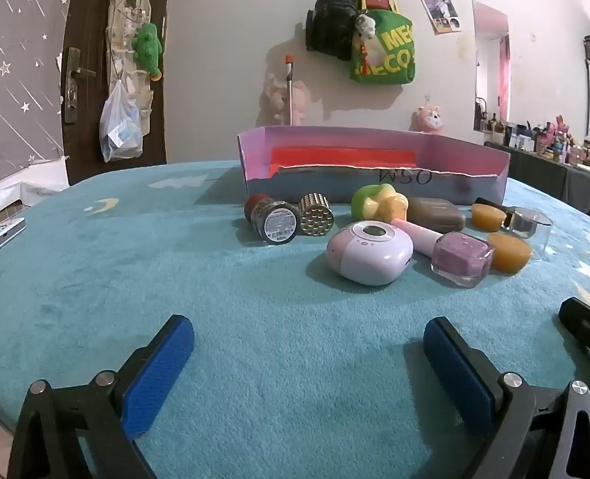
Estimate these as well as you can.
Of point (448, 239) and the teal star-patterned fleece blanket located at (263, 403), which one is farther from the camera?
Farther: point (448, 239)
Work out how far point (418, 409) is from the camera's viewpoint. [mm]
The depth is 76 mm.
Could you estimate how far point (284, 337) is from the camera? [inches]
That's 4.5 in.
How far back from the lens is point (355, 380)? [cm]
Around 9.1 cm.
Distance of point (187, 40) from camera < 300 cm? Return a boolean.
true
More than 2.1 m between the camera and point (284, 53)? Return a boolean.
false
